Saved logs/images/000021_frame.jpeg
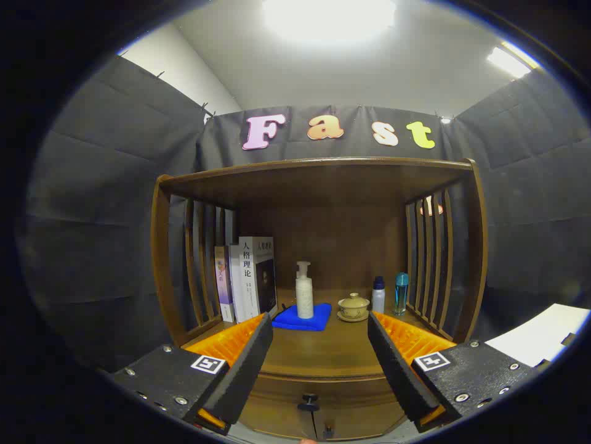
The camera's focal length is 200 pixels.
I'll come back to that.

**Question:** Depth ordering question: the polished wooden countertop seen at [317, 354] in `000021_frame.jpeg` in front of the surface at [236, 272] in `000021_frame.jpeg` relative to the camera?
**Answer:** yep

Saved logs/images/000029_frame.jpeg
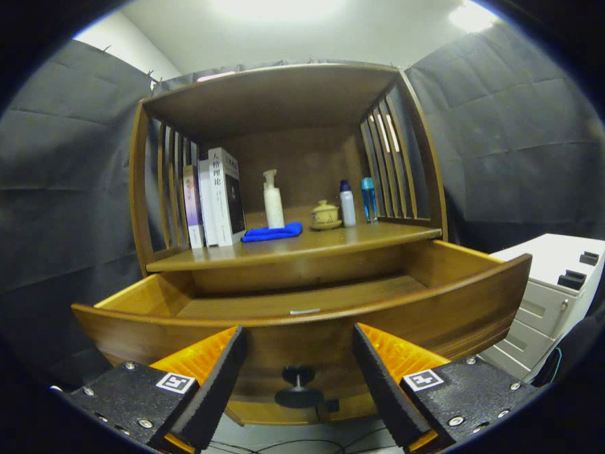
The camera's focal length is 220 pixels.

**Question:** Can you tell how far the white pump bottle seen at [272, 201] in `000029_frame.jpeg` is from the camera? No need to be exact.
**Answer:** 57 cm

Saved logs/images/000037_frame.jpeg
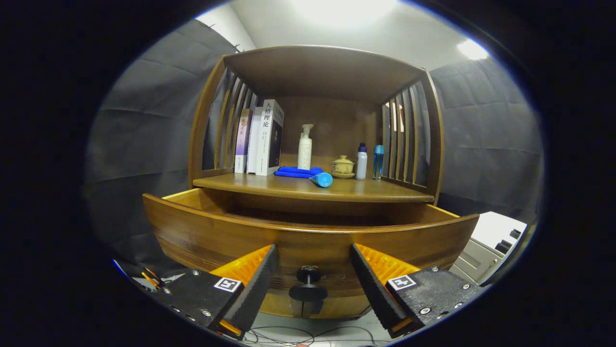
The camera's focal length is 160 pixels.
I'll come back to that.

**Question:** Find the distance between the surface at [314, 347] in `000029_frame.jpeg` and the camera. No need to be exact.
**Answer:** 14 cm

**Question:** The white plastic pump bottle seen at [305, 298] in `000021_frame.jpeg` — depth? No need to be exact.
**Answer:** 48 cm

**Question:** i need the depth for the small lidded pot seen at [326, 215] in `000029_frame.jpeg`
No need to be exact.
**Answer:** 56 cm

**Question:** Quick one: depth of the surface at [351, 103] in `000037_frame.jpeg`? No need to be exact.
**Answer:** 57 cm

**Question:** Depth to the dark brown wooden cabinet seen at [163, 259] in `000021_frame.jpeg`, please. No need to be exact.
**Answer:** 30 cm

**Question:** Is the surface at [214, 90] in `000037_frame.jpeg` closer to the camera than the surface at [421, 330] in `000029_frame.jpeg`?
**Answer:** nope

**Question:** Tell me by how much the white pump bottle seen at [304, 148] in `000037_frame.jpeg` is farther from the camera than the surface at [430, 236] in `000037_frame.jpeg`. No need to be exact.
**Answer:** 36 cm

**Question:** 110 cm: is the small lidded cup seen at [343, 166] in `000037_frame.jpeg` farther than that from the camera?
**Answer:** nope

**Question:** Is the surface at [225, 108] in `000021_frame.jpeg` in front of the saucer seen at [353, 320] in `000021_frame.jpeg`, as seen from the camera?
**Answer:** nope

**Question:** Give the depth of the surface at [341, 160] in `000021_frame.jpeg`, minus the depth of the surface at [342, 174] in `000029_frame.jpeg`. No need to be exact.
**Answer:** -42 cm

